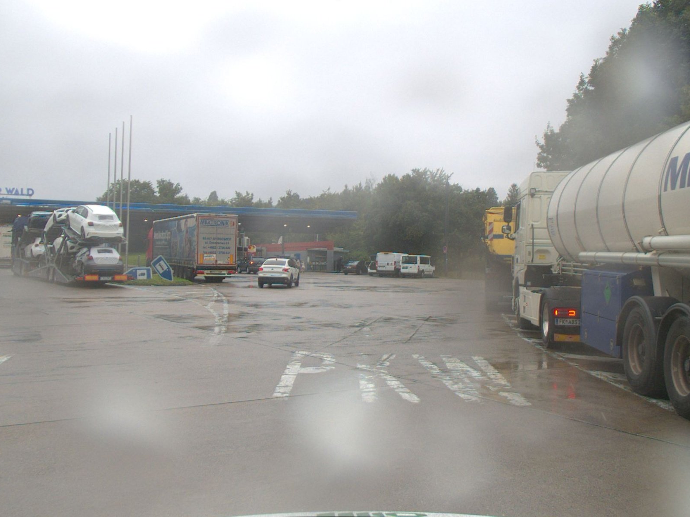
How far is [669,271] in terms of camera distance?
8.77 meters

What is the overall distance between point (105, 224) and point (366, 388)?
85.1ft

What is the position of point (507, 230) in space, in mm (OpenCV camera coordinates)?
(4948, -819, 21222)

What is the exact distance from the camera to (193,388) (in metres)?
7.79

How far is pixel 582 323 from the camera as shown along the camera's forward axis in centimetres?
1218

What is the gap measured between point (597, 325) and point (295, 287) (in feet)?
86.9

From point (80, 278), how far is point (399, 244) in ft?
159

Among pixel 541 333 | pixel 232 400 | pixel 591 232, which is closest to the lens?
pixel 232 400

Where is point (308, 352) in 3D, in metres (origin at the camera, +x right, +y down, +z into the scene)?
(-0.60, 1.45, 11.26)

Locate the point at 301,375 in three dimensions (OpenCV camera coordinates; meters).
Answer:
(-0.56, 1.43, 8.95)

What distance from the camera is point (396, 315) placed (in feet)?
62.1

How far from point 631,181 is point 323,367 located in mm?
4757

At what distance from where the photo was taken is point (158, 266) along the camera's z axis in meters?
37.6

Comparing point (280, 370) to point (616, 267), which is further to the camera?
point (616, 267)

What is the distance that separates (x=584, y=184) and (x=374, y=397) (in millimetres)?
6131

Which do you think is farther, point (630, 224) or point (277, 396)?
point (630, 224)

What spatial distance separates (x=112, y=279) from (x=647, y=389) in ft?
89.6

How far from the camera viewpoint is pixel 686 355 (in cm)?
735

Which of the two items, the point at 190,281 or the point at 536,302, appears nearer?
the point at 536,302

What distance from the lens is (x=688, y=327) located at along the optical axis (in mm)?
7184

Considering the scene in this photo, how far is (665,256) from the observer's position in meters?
8.10

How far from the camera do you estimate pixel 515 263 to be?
58.0 ft

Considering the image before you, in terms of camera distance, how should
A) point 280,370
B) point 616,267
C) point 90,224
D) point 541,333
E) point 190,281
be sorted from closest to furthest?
point 280,370
point 616,267
point 541,333
point 90,224
point 190,281
